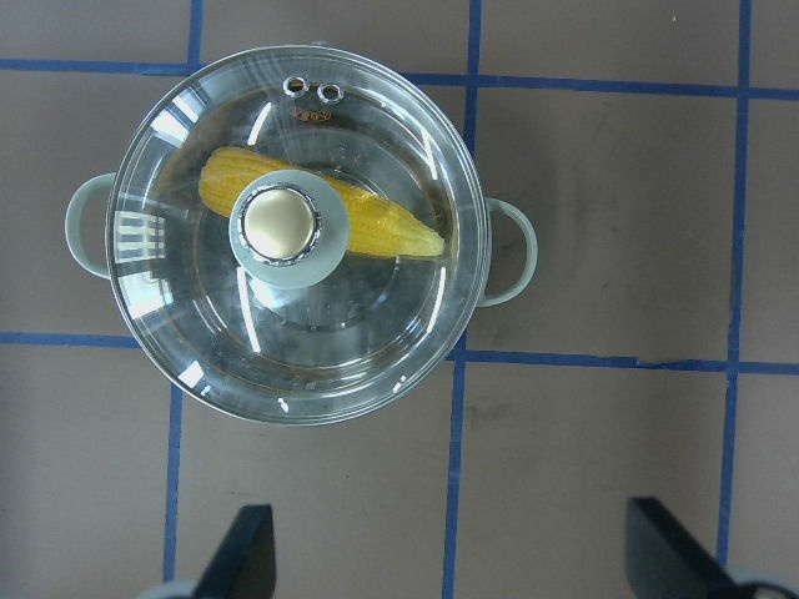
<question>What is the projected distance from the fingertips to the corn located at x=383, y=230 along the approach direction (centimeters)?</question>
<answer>26 cm</answer>
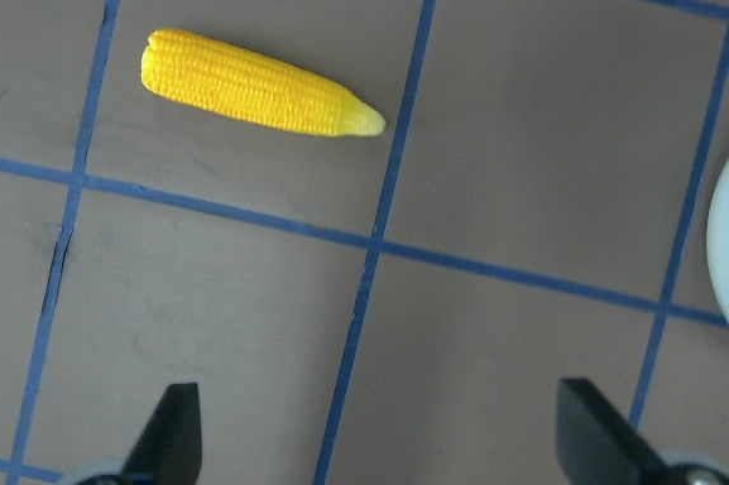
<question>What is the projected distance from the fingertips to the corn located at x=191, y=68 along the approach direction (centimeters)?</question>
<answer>27 cm</answer>
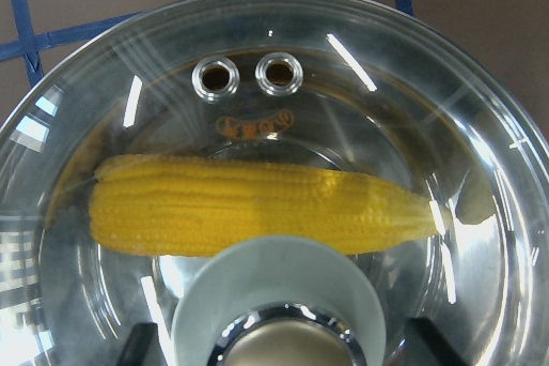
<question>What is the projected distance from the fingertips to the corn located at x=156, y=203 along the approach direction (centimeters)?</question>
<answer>8 cm</answer>
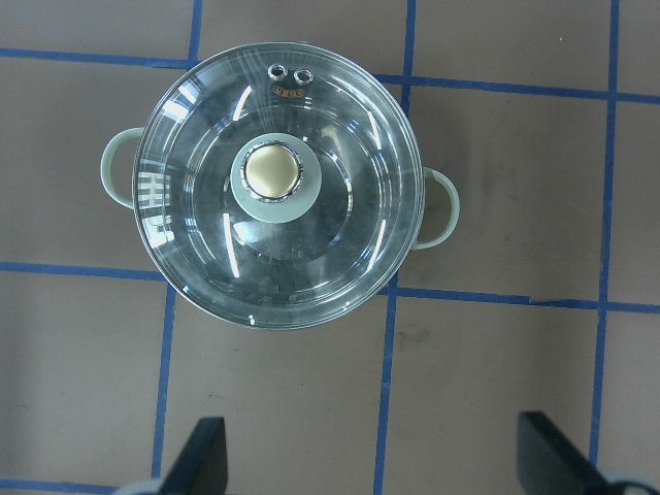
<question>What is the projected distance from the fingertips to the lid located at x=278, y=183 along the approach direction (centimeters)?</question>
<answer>18 cm</answer>
